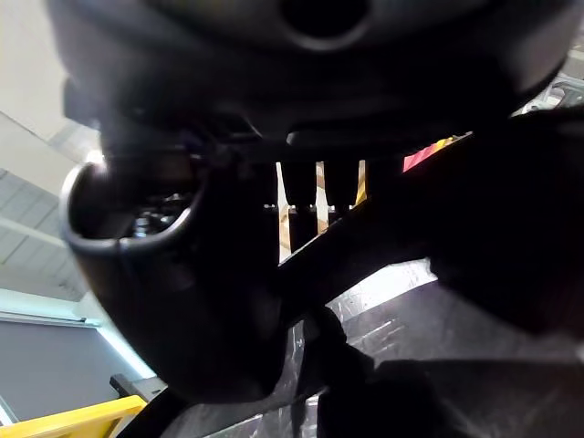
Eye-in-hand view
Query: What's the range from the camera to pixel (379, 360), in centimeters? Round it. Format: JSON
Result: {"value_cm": 8}
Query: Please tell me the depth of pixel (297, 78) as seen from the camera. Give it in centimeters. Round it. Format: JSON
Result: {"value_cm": 5}
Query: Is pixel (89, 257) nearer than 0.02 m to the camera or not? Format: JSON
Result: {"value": false}
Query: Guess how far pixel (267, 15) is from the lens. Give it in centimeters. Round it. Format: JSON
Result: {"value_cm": 4}
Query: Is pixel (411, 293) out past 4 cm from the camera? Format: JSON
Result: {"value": true}
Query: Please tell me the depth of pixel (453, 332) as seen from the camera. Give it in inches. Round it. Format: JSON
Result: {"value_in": 3}
